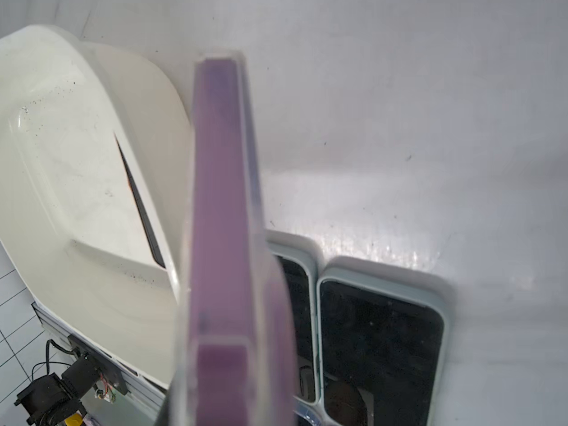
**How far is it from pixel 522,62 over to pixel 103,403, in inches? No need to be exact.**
Approximately 37 in

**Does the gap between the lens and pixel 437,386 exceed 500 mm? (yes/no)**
No

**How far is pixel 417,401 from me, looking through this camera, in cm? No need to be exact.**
Approximately 23 cm

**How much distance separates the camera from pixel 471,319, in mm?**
Approximately 197 mm

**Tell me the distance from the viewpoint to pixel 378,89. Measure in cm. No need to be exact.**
Approximately 16 cm

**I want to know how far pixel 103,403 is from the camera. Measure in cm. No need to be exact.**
Approximately 71 cm

